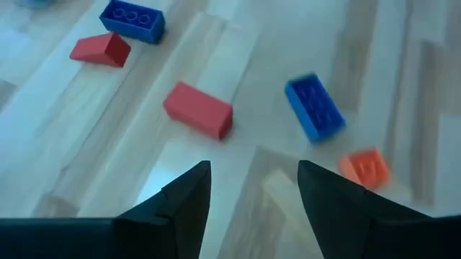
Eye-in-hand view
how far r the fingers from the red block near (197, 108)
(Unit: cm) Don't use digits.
Twelve centimetres

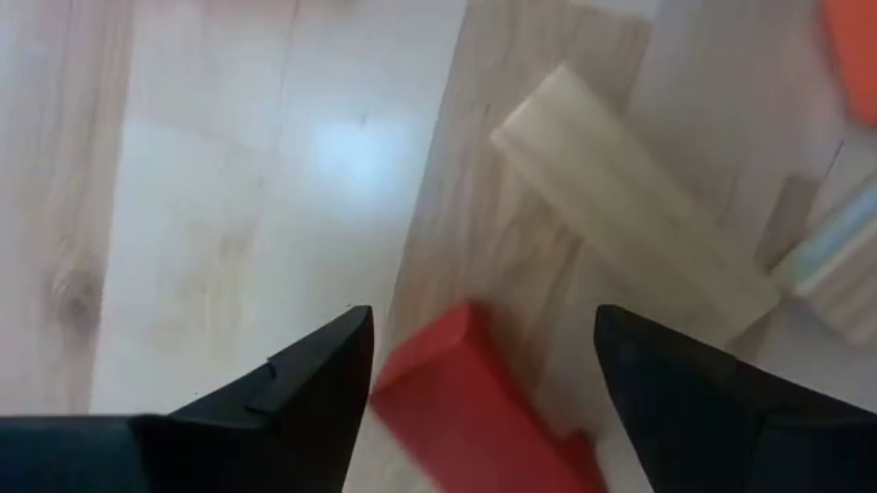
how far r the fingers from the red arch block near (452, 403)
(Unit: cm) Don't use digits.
Two centimetres

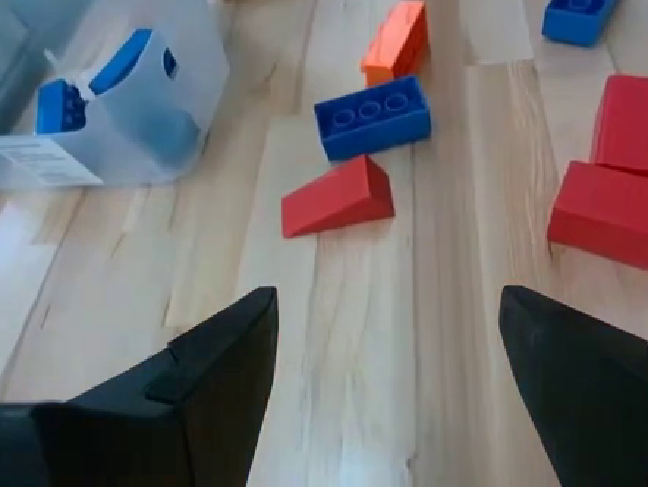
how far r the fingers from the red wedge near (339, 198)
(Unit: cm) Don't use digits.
Fifteen centimetres

